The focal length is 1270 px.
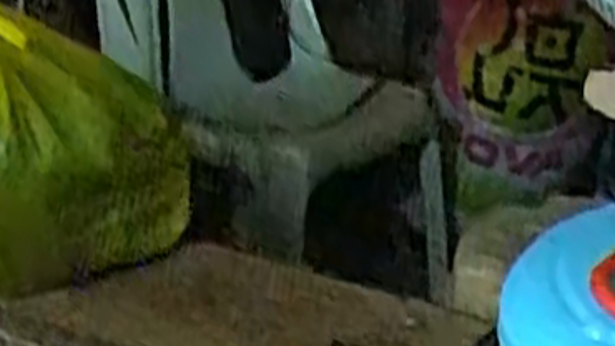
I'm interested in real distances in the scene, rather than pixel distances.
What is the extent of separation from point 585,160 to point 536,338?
65.18 inches

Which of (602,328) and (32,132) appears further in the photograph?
(32,132)

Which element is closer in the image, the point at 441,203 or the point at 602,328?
the point at 602,328

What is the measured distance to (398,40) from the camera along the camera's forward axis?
2.425 m

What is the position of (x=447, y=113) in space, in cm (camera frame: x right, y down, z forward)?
(24.7, -10.4, 222.6)

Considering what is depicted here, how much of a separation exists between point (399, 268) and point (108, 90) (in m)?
0.881

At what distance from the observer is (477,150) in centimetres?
224.9

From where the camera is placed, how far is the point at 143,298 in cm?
119.7

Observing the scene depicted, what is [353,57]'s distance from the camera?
257.7cm

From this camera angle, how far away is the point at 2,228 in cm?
117.9

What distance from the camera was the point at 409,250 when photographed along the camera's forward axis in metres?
2.098

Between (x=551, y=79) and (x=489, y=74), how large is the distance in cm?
10.6

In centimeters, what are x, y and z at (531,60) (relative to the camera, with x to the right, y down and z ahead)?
(38.1, -19.1, 215.0)

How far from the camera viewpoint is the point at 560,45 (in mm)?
2119

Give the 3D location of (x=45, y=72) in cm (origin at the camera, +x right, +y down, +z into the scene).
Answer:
(-25.0, -9.6, 123.0)

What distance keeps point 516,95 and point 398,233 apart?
335 mm

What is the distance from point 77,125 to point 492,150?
3.861 feet

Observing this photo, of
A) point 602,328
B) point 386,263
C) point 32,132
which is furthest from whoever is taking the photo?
point 386,263

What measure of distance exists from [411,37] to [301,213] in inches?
20.87

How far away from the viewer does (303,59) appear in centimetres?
233.8

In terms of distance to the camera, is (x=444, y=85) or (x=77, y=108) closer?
(x=77, y=108)

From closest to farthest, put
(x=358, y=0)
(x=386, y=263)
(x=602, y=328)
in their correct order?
(x=602, y=328), (x=386, y=263), (x=358, y=0)

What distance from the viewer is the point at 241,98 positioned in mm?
2453
